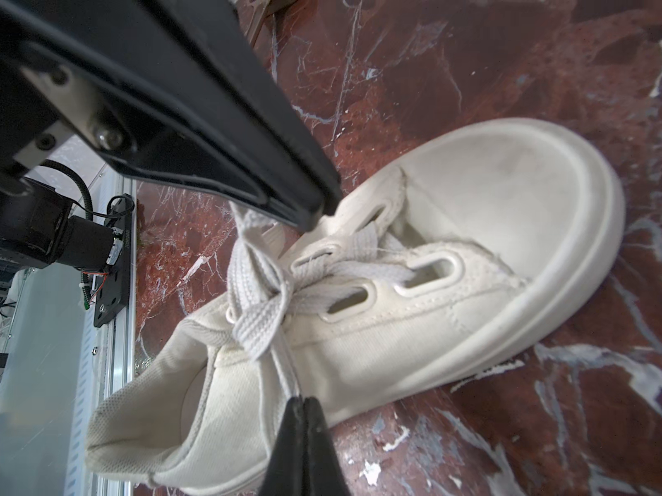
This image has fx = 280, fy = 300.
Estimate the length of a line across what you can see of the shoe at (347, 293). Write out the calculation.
True span ≈ 23.0 cm
Edge pixels: (90, 425), (607, 162)
Span in pixels = √((607 - 90)² + (425 - 162)²) = 580 px
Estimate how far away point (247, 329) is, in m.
0.102
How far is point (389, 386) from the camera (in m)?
0.106
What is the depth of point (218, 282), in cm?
25.9
